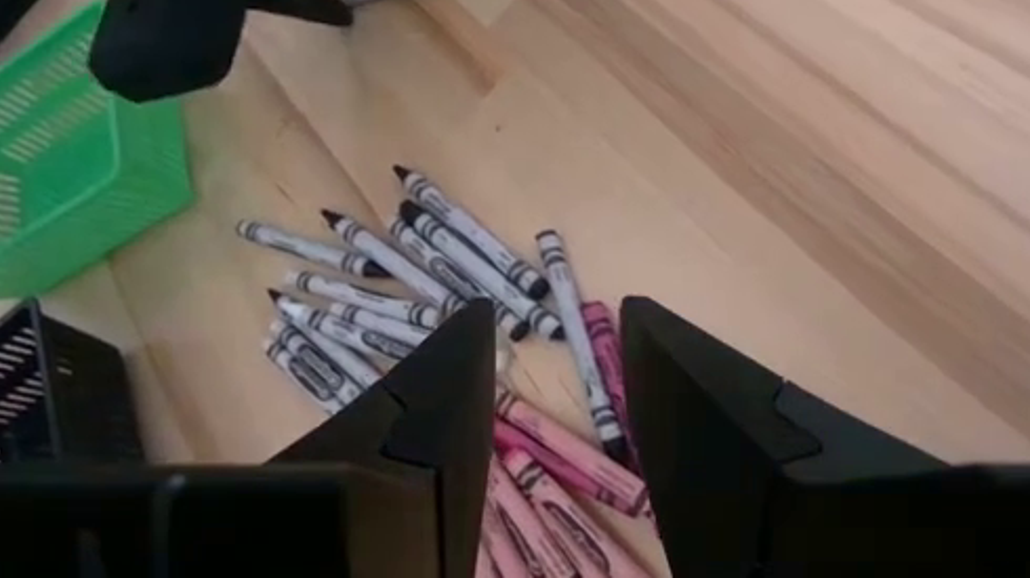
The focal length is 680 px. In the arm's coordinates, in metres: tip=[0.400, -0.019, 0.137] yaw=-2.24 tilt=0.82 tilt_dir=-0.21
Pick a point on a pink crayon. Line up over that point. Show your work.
Pink crayon: at (581, 534)
Where the gripper would land: (710, 394)
Gap right in the image ≈ -0.044 m
Gap up in the image ≈ -0.044 m
Image right, in the arm's axes = (cos(yaw), sin(yaw)) = (cos(-2.24), sin(-2.24)) = (-0.620, -0.784)
Image up, in the arm's axes = (-sin(yaw), cos(yaw)) = (0.784, -0.620)
Move = gap right * image right + gap up * image up = -0.044 * (-0.620, -0.784) + (-0.044) * (0.784, -0.620) = (-0.007, 0.062) m
Goal = tip + move = (0.400, -0.019) + (-0.007, 0.062) = (0.393, 0.043) m
Length of the move = sqrt((-0.007)^2 + 0.062^2) = 0.062 m
Already lined up (within 0.02 m)? 0.062 >= 0.02, so no
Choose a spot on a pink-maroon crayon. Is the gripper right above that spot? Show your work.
Pink-maroon crayon: at (623, 492)
Where the gripper would land: (710, 394)
Gap right in the image ≈ -0.028 m
Gap up in the image ≈ -0.031 m
Image right, in the arm's axes = (cos(yaw), sin(yaw)) = (cos(-2.24), sin(-2.24)) = (-0.620, -0.784)
Image up, in the arm's axes = (-sin(yaw), cos(yaw)) = (0.784, -0.620)
Move = gap right * image right + gap up * image up = -0.028 * (-0.620, -0.784) + (-0.031) * (0.784, -0.620) = (-0.007, 0.041) m
Goal = tip + move = (0.400, -0.019) + (-0.007, 0.041) = (0.393, 0.022) m
Length of the move = sqrt((-0.007)^2 + 0.041^2) = 0.042 m
Lined up (within 0.02 m)? 0.042 >= 0.02, so no
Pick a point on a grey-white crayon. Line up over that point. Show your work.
Grey-white crayon: at (427, 196)
Where the gripper would land: (710, 394)
Gap right in the image ≈ -0.107 m
Gap up in the image ≈ 0.084 m
Image right, in the arm's axes = (cos(yaw), sin(yaw)) = (cos(-2.24), sin(-2.24)) = (-0.620, -0.784)
Image up, in the arm's axes = (-sin(yaw), cos(yaw)) = (0.784, -0.620)
Move = gap right * image right + gap up * image up = -0.107 * (-0.620, -0.784) + 0.084 * (0.784, -0.620) = (0.132, 0.032) m
Goal = tip + move = (0.400, -0.019) + (0.132, 0.032) = (0.532, 0.013) m
Length of the move = sqrt(0.132^2 + 0.032^2) = 0.136 m
Already lined up (within 0.02 m)? 0.136 >= 0.02, so no
